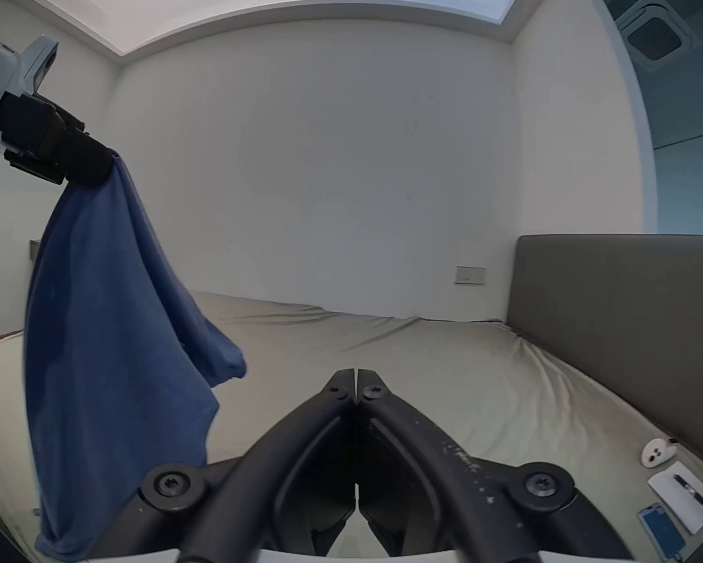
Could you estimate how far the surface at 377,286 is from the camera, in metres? 1.423 metres
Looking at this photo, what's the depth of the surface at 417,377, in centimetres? 78.4 centimetres
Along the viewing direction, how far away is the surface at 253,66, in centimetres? 125.7 centimetres
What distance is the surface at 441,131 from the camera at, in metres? 1.267 metres
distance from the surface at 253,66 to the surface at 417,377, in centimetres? 191.3 centimetres
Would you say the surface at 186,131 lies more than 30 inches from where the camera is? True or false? True
